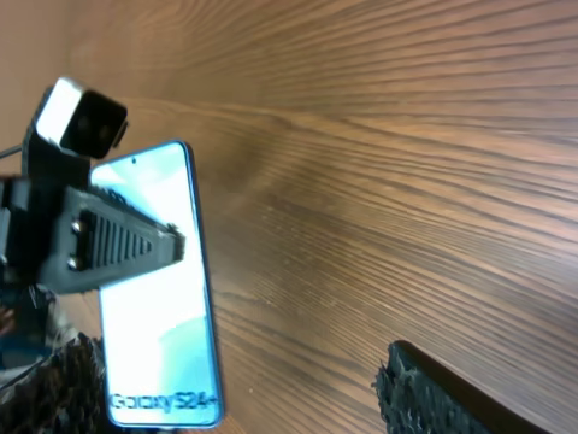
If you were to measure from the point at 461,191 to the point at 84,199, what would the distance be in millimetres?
217

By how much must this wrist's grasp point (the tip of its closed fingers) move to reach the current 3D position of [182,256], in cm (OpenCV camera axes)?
(-4.9, -1.3, 11.6)

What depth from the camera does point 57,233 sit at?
0.214m

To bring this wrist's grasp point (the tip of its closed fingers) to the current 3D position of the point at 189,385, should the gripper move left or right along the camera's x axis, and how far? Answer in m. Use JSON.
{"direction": "left", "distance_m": 0.043}

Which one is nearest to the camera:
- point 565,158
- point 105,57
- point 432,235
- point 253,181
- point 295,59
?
point 565,158

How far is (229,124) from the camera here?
0.389 metres

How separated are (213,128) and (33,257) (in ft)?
0.781

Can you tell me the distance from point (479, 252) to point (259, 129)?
0.691 ft

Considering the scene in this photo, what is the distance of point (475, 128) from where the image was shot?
0.231m

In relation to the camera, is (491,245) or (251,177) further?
(251,177)

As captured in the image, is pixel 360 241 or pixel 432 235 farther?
pixel 360 241

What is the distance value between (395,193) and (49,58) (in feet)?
2.745

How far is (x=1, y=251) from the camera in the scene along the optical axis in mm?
197

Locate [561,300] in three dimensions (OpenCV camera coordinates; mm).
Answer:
(130, 40, 201)

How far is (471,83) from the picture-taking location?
23.3cm

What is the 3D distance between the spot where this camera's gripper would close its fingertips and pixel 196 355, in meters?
0.122

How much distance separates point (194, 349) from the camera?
0.204 metres

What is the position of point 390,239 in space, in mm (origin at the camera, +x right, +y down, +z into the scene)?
(65, 14, 262)

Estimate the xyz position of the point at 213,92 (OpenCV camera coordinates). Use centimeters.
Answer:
(-8.1, -13.3, 41.1)

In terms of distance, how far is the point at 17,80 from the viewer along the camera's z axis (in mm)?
743

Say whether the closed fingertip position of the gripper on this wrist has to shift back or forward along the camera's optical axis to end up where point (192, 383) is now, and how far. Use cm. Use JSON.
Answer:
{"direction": "forward", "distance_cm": 10.8}

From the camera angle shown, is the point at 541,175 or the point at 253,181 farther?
the point at 253,181

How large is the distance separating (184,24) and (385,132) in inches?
12.75

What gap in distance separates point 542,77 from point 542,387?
0.154 m

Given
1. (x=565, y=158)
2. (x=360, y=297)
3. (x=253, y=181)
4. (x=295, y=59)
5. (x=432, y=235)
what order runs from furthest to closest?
(x=253, y=181), (x=295, y=59), (x=360, y=297), (x=432, y=235), (x=565, y=158)

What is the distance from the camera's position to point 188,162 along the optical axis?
0.210m

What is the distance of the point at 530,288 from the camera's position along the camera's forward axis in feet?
0.686
